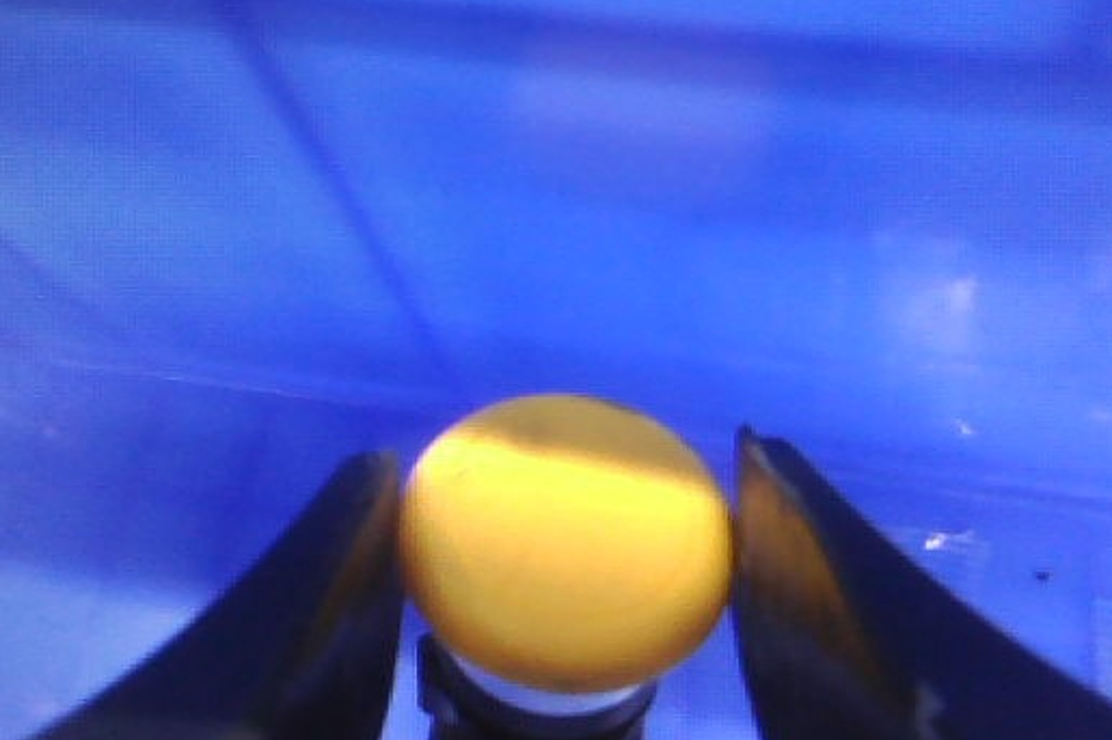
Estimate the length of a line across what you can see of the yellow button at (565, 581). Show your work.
Real size ≈ 3.2 cm
Endpoints: (565, 395), (565, 691)
Size in pixels = 691 - 395 = 296 px
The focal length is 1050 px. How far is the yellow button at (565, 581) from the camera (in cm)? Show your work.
Depth = focal length * real size / size in pixels = 1050 * 3.2 / 296 = 11.4 cm
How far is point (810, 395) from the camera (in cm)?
16.2
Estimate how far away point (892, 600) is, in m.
0.082
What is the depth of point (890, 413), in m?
0.163
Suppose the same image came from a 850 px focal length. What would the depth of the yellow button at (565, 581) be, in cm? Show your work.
Depth = focal length * real size / size in pixels = 850 * 3.2 / 296 = 9.2 cm
